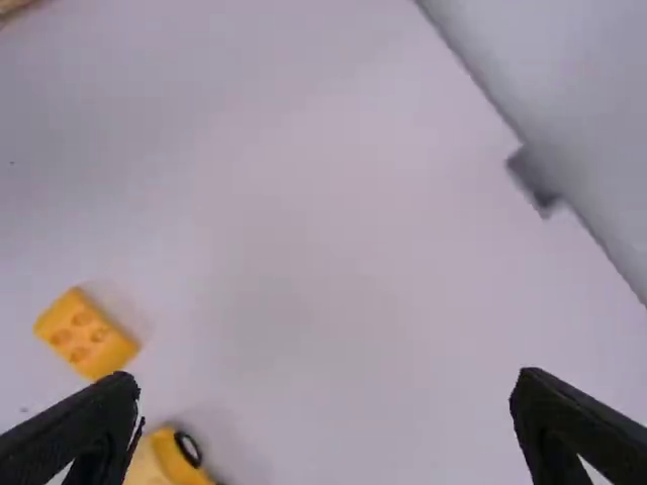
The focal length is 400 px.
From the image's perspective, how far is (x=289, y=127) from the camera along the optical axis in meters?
0.317

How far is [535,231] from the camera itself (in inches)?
14.01

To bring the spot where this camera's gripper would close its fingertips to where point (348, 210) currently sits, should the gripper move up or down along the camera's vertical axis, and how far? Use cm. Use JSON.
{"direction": "up", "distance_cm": 6.4}

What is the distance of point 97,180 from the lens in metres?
0.282

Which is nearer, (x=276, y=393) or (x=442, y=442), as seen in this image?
(x=276, y=393)

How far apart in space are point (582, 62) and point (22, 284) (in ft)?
1.442

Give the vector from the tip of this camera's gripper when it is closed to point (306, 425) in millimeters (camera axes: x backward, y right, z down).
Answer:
(-199, -14, 98)

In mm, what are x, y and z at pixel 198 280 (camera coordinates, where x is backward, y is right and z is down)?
(-290, -92, 24)

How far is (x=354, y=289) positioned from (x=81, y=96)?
24.8 cm

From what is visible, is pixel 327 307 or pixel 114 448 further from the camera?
pixel 327 307

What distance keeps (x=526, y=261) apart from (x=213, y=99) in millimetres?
297

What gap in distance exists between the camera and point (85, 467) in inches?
3.19

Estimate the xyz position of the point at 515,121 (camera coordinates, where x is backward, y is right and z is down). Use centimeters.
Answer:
(-37.3, 18.0, -11.9)

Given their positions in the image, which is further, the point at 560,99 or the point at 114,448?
the point at 560,99

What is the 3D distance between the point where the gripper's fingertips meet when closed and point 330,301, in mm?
214

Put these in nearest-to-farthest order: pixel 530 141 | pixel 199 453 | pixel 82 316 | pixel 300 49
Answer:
pixel 82 316
pixel 199 453
pixel 300 49
pixel 530 141

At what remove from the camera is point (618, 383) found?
35.6 centimetres

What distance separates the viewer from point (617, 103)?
30.3 centimetres

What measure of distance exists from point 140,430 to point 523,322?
0.313 m

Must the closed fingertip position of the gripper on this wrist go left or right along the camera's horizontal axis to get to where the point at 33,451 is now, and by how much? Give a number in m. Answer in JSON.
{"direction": "left", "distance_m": 0.048}

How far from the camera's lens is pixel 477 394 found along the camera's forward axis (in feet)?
1.070

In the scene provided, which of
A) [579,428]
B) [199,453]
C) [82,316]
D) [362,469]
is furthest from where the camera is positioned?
[362,469]

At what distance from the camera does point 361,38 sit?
34.0cm

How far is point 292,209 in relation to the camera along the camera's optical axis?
1.018ft

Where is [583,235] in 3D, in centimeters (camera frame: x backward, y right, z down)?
(-36.7, 24.2, -1.1)

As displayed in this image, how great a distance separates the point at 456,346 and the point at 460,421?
6.1 centimetres

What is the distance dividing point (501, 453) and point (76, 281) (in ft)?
1.164
